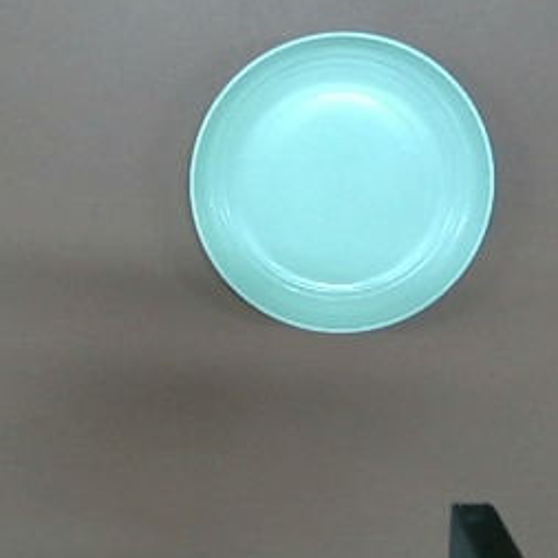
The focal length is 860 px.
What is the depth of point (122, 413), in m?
0.60
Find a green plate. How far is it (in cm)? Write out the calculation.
Pixel: (342, 155)
Opposite edges: (190, 183), (492, 183)
Span in the image = 492 - 190 = 302 px
Actual span ≈ 19.7 cm
Distance = focal length × actual span / span in the image = 860 × 19.7 / 302 = 56.1 cm
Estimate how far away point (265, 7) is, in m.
0.57
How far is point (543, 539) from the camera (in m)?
0.61
